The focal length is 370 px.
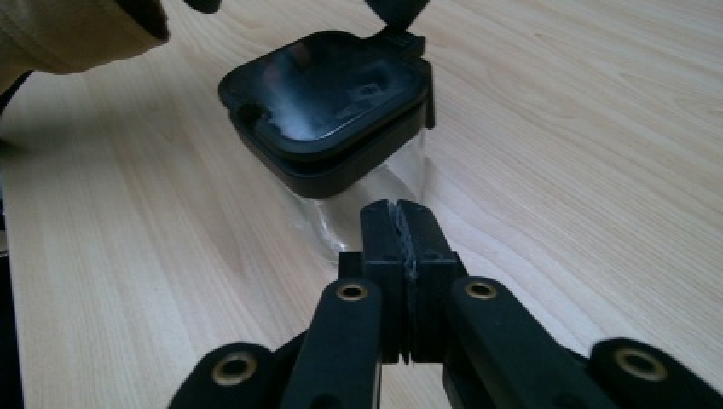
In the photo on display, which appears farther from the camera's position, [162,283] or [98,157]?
[98,157]

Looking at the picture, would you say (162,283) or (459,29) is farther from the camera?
(459,29)

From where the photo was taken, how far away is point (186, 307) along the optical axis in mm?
206

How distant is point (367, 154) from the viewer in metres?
0.149

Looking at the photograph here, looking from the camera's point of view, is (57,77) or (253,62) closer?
(253,62)

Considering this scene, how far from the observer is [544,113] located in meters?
0.257

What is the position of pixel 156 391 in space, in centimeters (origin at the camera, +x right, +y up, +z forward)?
(-10.1, -9.3, 18.2)

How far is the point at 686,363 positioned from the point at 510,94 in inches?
7.49

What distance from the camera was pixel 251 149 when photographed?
0.161 meters

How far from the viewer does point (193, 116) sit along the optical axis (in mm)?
306

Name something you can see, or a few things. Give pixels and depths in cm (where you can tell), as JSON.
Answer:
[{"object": "clear wall", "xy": [358, 191]}, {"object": "lid", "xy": [326, 94], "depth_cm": 15.6}]

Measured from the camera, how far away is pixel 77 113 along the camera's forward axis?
0.330m

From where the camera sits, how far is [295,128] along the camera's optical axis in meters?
0.146

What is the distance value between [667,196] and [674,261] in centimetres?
4.2

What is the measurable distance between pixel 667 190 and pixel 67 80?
0.503 m

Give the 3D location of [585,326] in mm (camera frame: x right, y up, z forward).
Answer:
(106, -58, 174)

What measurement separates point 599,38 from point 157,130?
36.7cm

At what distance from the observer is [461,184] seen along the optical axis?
0.231 meters
